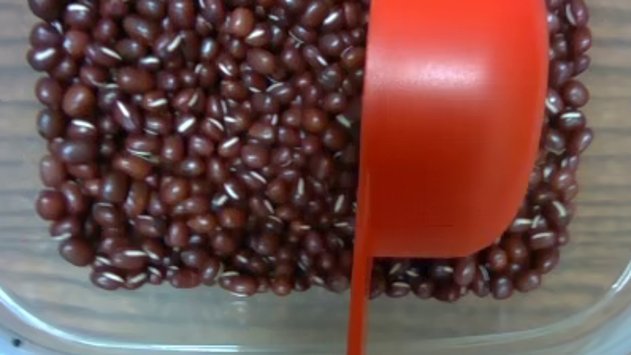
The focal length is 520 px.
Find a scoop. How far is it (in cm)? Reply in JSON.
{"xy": [458, 32], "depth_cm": 9.3}
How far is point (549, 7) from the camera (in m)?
0.130
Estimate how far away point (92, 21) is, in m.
0.119
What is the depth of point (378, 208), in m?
0.097
